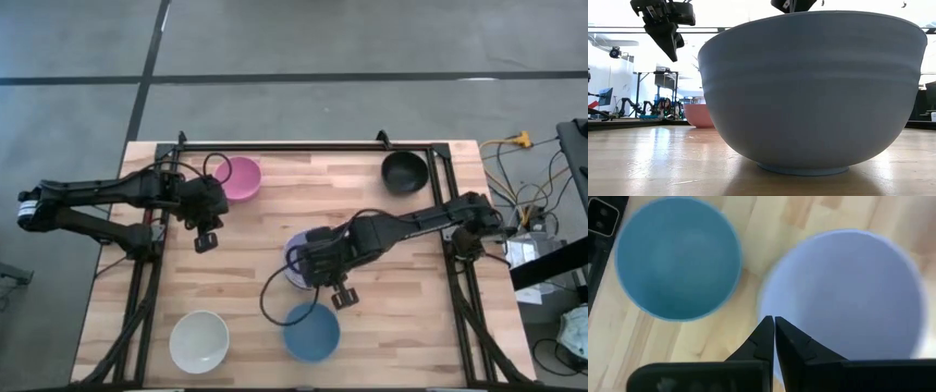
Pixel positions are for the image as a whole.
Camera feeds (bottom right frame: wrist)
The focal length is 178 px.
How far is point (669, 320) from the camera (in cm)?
21.0
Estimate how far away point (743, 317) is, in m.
0.28
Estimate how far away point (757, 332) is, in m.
0.08
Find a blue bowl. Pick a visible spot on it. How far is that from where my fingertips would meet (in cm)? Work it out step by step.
Where the fingertips would meet: pixel (778, 323), depth ≈ 10.9 cm
Blue bowl: pixel (677, 256), depth ≈ 26.2 cm
Ahead = object depth − fingertip depth = 26.2 − 10.9 = 15.3 cm
Right of the fingertips ≈ -13.6 cm
Down from the fingertips ≈ -7.4 cm
Straight-line distance = √(ahead² + right² + down²) = √(15.3² + (-13.6)² + (-7.4)²) = 21.8 cm
